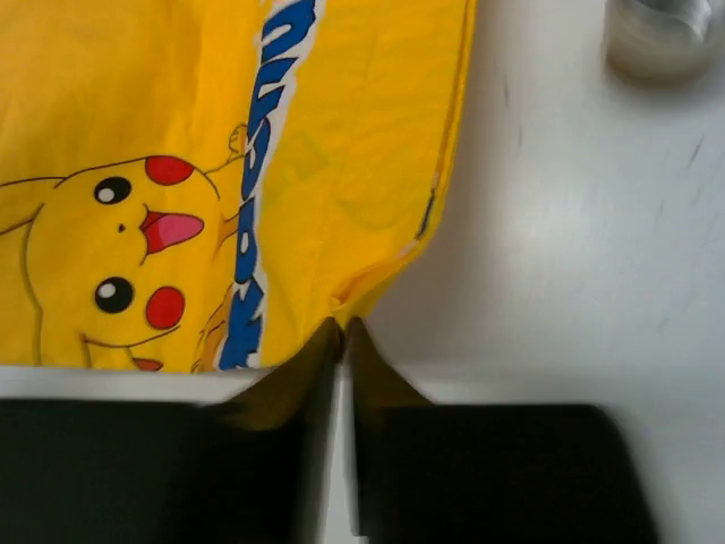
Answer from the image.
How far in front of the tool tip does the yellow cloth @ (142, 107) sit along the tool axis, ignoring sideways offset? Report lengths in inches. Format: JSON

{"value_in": 8.0}

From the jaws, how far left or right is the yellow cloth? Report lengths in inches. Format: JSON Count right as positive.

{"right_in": -5.9}

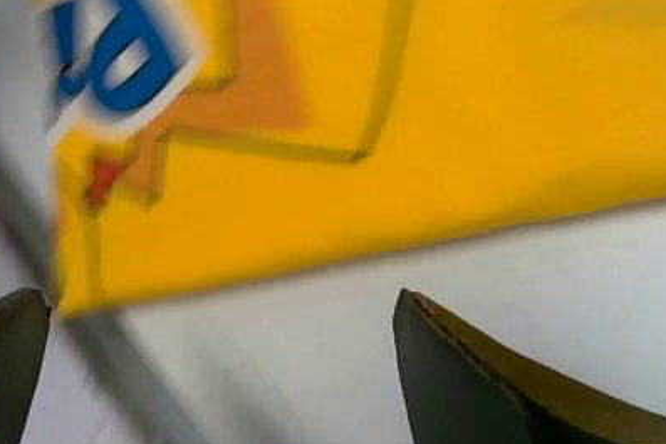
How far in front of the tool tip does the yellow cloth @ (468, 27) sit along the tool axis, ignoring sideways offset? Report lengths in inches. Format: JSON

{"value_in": 3.8}

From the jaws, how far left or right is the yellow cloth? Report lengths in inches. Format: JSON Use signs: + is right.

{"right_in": 2.9}

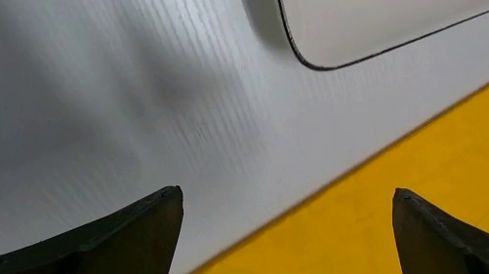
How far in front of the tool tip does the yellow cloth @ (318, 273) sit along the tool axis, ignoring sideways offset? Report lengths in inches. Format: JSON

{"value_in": 1.2}

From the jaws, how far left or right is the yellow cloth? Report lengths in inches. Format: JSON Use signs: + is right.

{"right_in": 0.8}

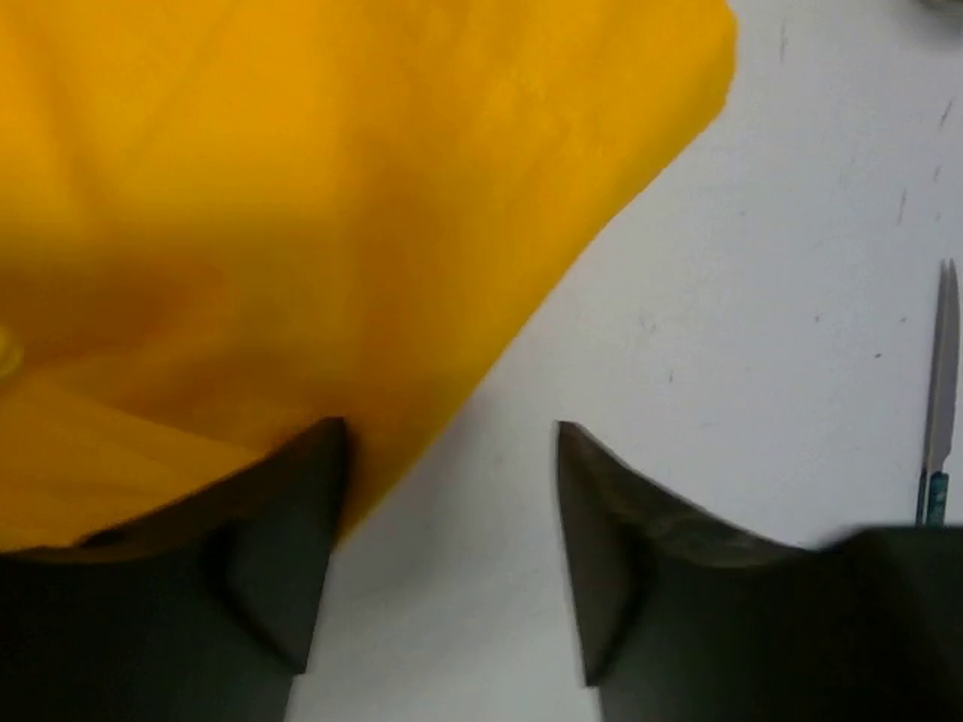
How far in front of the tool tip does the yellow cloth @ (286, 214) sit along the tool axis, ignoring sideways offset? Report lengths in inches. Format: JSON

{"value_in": 2.0}

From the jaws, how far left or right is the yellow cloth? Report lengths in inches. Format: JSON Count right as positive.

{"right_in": -1.8}

